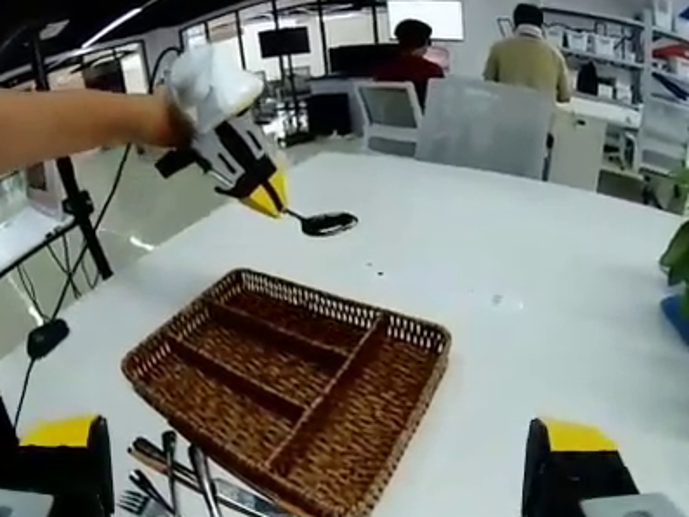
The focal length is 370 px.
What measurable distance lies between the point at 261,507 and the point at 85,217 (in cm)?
79.9

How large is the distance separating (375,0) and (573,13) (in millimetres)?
3207

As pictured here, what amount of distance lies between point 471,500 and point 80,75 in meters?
7.31

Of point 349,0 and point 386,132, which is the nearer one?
point 386,132

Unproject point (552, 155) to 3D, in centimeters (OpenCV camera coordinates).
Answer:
(156.1, -75.8, 233.3)

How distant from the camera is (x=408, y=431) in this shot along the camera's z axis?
32.7cm

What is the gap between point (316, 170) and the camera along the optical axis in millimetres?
1111

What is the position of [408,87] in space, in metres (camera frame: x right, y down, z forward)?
(0.383, -0.978, 1.921)

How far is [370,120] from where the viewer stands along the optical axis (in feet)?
7.71

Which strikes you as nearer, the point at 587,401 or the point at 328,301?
the point at 587,401

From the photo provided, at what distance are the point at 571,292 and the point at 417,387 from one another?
0.33 meters

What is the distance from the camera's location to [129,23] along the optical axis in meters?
4.82

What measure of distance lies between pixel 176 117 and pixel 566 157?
9.145ft

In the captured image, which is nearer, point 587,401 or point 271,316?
point 587,401

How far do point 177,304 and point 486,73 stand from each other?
2.28 metres

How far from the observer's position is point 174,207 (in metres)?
3.18

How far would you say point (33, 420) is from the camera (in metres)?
0.36

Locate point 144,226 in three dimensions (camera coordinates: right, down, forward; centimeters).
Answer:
(-175.2, -28.7, 288.1)

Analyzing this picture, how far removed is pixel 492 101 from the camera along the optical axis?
105.0cm

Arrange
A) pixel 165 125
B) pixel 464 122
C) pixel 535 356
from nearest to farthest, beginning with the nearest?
pixel 165 125 < pixel 535 356 < pixel 464 122

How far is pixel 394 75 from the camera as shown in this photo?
6.836 feet

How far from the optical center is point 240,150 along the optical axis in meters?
0.36

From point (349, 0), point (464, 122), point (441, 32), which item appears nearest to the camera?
point (464, 122)
